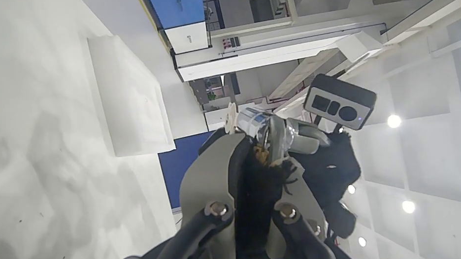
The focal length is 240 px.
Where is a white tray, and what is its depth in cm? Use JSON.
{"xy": [126, 103], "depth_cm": 39.1}
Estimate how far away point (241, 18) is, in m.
6.196
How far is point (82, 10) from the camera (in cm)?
37.9
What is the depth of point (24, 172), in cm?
19.6
